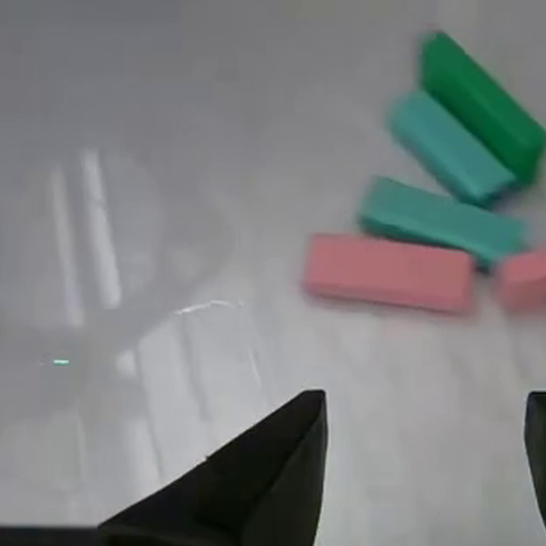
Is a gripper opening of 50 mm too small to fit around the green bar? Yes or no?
No
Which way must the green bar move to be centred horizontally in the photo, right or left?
Left
